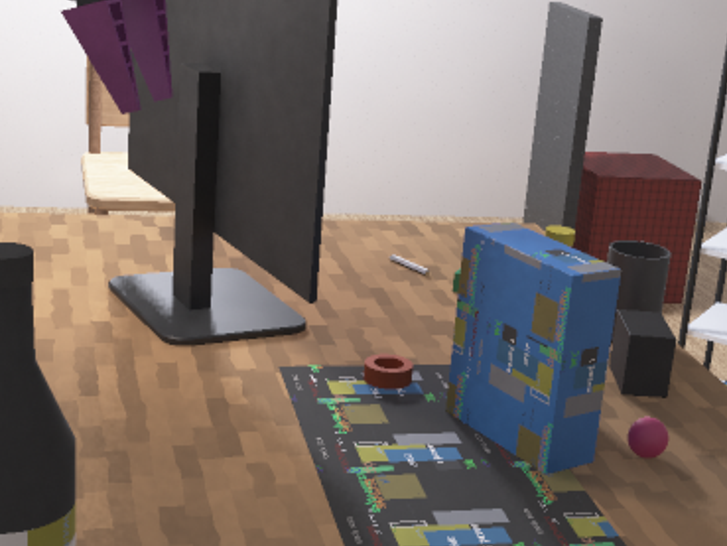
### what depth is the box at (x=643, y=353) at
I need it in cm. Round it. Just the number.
138

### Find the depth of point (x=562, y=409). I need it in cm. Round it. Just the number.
118

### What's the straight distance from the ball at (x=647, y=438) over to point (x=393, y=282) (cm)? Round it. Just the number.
55

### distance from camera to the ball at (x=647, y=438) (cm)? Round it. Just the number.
122

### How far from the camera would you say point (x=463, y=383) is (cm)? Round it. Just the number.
129

